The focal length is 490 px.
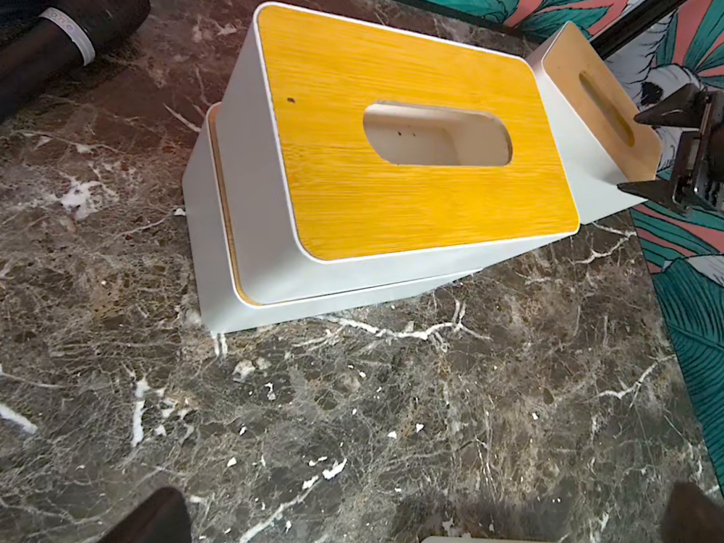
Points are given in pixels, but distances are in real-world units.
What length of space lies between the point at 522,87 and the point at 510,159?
0.062 meters

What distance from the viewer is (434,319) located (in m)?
0.480

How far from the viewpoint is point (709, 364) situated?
69.3 centimetres

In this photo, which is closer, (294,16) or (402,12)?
(294,16)

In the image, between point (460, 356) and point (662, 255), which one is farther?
point (662, 255)

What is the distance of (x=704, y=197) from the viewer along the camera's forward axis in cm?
43.5

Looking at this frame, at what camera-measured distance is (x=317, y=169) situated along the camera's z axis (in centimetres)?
22.9

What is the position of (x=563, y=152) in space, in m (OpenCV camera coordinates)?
(0.249, -0.139, 0.566)

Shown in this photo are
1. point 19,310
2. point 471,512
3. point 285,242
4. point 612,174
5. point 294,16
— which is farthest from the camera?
point 612,174

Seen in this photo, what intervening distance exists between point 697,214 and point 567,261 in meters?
0.275

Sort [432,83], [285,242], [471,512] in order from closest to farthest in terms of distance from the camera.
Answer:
1. [285,242]
2. [432,83]
3. [471,512]

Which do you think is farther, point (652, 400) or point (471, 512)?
point (652, 400)

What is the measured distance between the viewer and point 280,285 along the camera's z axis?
0.259 meters

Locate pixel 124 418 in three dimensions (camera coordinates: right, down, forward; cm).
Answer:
(-15.0, 8.7, 34.4)

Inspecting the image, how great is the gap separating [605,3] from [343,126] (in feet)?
2.258

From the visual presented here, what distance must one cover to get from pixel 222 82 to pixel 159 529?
0.406m

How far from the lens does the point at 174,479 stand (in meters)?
0.348

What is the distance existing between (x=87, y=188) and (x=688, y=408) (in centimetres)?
74.3

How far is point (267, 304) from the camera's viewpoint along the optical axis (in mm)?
304

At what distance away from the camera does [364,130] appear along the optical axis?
24.8 centimetres

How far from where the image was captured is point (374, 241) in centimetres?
23.3

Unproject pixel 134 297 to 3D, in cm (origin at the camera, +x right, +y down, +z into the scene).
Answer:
(-15.5, 1.5, 36.4)

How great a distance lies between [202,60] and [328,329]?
0.244 m
